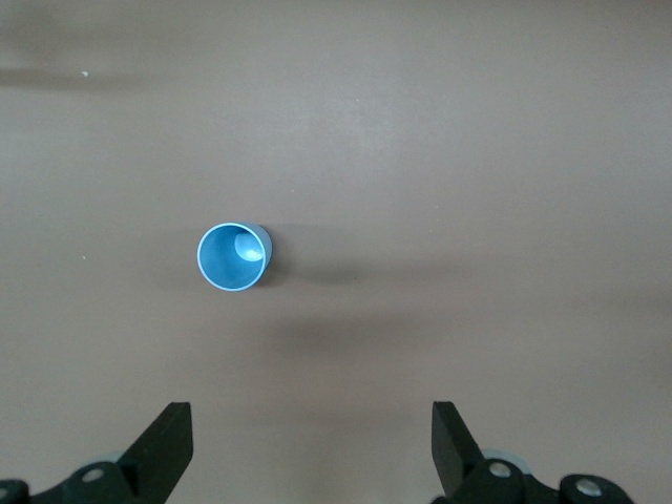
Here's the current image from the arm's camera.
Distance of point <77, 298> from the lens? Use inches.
23.2 in
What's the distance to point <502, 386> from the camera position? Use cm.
60.2 cm
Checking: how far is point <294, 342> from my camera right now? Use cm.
59.5 cm
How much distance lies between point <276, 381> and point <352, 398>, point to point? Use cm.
11.6 cm
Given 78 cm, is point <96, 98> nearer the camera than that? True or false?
True
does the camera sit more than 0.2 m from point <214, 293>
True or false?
True
